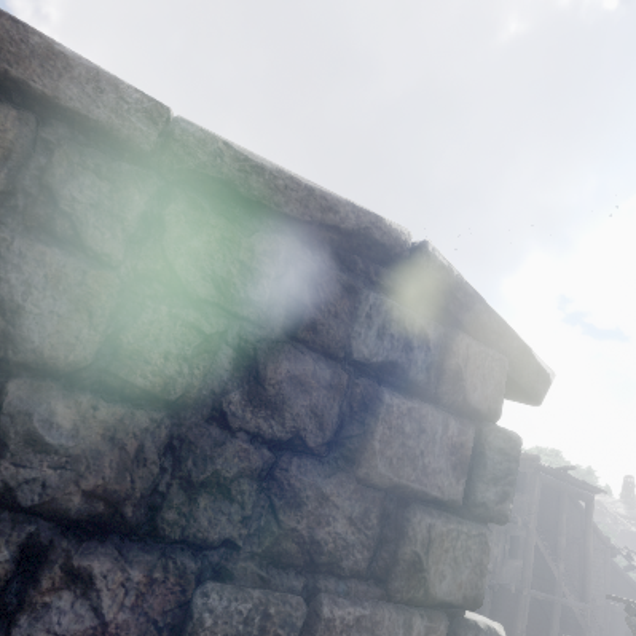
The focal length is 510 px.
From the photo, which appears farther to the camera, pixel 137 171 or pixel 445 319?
pixel 445 319

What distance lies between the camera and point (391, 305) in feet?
7.93

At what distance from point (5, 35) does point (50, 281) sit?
85 centimetres

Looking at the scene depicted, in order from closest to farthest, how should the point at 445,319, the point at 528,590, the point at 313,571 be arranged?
the point at 313,571, the point at 445,319, the point at 528,590

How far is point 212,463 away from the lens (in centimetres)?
198

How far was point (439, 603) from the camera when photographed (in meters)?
2.35

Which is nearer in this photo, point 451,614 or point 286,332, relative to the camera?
point 286,332

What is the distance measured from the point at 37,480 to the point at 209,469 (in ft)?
1.78

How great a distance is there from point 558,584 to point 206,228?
28.2 m

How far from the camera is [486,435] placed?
2.61m

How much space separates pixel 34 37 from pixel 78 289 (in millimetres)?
892

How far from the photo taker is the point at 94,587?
1.77 metres

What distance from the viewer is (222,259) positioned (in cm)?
208

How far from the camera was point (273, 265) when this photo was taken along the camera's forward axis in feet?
7.17

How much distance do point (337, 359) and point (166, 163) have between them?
107 centimetres

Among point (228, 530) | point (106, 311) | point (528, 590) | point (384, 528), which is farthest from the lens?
point (528, 590)

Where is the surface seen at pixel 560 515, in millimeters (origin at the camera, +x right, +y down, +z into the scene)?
(12149, 9786, 25085)

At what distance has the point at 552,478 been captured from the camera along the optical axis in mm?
24954

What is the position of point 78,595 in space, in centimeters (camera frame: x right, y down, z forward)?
(-74, 87, 175)

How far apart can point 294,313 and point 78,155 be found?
1.00 meters

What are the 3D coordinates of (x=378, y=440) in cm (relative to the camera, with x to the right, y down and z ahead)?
(28, 53, 227)

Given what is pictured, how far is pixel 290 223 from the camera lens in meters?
2.22
